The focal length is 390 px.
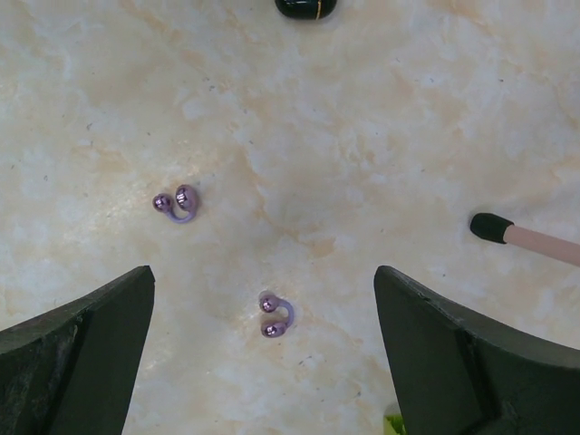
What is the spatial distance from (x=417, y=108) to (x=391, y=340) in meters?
0.213

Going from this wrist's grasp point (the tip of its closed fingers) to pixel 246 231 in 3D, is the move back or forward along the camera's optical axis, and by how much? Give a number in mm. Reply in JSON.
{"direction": "forward", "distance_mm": 134}

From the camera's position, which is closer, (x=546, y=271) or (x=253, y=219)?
(x=253, y=219)

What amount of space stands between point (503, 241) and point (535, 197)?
59 mm

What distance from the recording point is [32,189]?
0.854 ft

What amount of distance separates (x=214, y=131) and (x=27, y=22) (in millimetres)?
143

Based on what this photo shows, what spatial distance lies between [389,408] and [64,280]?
0.855 ft

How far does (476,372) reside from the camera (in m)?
0.078

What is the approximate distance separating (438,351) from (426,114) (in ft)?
0.776

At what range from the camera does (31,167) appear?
25.9 centimetres

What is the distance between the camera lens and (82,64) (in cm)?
26.0

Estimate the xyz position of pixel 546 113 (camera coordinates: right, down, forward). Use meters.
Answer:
(0.197, -0.080, 0.307)

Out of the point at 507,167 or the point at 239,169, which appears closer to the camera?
the point at 239,169

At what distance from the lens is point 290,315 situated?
28.8 cm

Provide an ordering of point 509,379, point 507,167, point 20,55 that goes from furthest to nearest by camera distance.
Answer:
1. point 507,167
2. point 20,55
3. point 509,379

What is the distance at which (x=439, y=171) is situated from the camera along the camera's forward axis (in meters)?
0.299

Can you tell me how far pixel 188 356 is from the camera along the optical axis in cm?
28.2

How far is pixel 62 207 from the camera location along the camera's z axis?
264 mm

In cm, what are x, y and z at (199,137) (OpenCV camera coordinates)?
(-6.4, -5.6, 27.3)

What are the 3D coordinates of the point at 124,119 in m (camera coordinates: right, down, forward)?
(-0.114, -0.068, 0.266)

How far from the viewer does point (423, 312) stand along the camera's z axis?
0.103 metres

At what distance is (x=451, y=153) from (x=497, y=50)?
85 millimetres

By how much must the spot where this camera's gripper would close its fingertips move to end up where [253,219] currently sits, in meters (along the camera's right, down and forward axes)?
(-0.017, -0.020, 0.134)

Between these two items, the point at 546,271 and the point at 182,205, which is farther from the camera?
the point at 546,271

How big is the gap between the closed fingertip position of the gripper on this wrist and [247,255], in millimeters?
137

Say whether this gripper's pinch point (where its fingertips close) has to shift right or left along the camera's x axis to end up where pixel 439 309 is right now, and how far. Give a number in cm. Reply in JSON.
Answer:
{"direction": "right", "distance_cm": 4.8}

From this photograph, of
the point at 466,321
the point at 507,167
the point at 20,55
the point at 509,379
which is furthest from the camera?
the point at 507,167
